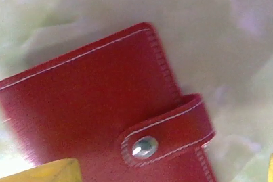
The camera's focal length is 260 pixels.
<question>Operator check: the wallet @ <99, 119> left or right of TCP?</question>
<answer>The wallet @ <99, 119> lies to the gripper's left.</answer>
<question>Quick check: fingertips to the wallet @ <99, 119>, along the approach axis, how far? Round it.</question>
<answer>Looking down the gripper's axis, the fingertips are behind the wallet @ <99, 119> by 3 cm.</answer>
